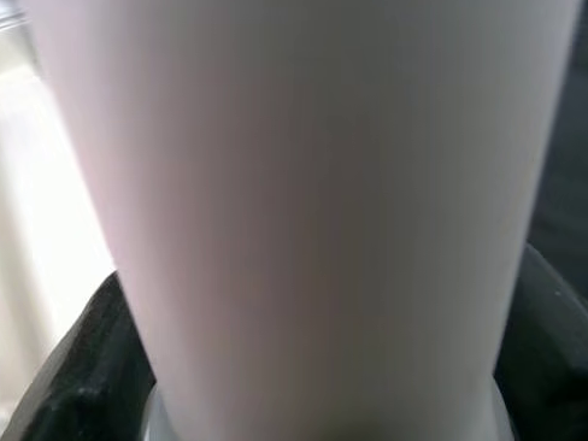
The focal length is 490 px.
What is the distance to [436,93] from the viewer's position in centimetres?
5.0

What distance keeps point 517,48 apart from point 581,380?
0.042 meters

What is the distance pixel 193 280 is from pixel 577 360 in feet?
0.156

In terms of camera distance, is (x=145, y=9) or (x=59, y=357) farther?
(x=59, y=357)

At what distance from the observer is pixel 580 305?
2.63 inches

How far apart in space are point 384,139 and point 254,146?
1.3 centimetres

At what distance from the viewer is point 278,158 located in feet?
0.157

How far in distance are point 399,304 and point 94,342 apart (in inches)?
1.54

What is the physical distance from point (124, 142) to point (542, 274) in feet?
0.193

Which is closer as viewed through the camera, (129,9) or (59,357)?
(129,9)

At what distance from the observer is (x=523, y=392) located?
6.6 cm

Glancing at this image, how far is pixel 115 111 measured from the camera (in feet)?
0.155

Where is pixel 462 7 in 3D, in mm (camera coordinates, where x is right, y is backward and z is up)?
(16, -48, 21)

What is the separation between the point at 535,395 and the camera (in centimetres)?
6.4

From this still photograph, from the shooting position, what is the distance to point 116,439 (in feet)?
0.194

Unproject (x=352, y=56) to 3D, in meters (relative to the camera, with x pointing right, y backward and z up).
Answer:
(0.005, -0.045, 0.015)

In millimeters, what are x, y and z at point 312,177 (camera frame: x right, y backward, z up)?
(2, -49, 4)

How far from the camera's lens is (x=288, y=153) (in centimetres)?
4.8

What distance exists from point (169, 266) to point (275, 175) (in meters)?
0.017

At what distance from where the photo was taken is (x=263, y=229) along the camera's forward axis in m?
0.052
